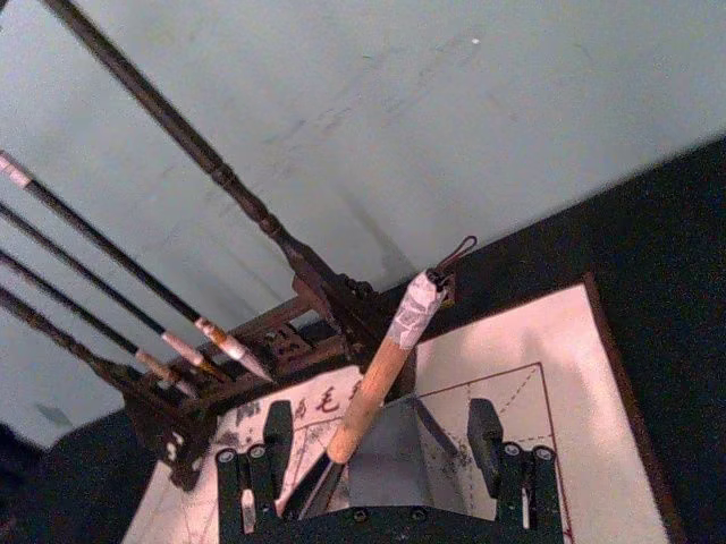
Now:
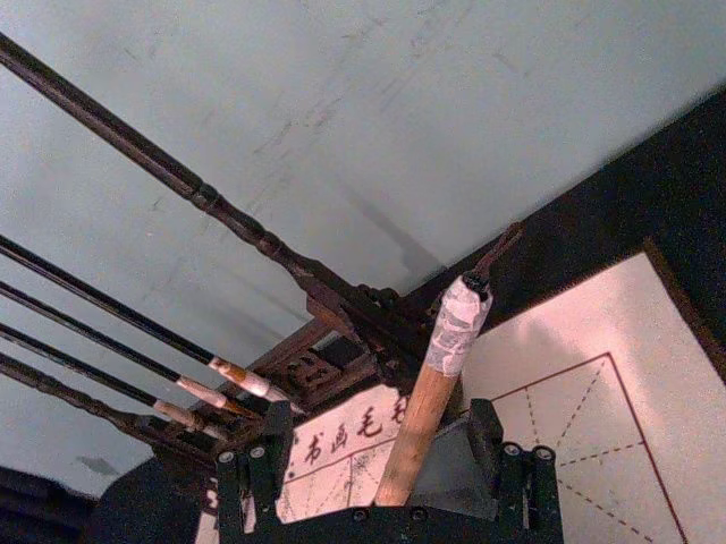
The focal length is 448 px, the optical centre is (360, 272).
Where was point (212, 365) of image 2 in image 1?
[198, 324]
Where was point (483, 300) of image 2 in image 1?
[439, 291]
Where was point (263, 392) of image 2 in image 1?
[239, 356]
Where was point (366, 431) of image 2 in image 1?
[325, 407]
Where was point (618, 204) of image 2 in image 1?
[572, 242]
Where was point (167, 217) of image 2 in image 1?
[174, 185]
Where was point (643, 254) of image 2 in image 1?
[582, 286]
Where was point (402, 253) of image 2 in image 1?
[382, 254]
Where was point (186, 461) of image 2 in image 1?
[153, 412]
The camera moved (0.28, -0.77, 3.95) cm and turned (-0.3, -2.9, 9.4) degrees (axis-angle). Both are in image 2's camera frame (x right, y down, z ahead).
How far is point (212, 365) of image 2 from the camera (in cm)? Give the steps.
In image 1: (198, 324)
Lens distortion: small
Corrected for the turn = (198, 324) rotated by (0.3, 2.9, -9.4) degrees = (233, 344)
Shift in x = 233 − 212 = 21 px
Pixels from centre = 233 − 360 = -127 px
Depth = (focal length × move right − pixels from centre × move ahead) / shift = (448 × 0.28 − (-127) × 3.95) / 21 = (125.44 − (-501.65)) / 21 = 627.09 / 21 = 29.9 cm
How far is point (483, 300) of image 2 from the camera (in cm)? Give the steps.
In image 1: (439, 291)
Lens distortion: small
Corrected for the turn = (439, 291) rotated by (0.3, 2.9, -9.4) degrees = (464, 274)
Shift in y = 274 − 300 = -26 px
Pixels from centre = 274 − 272 = 2 px
Depth = (focal length × move down − pixels from centre × move ahead) / shift = (448 × (-0.77) − 2 × 3.95) / (-26) = (-344.96 − 7.9) / (-26) = -352.86 / (-26) = 13.6 cm
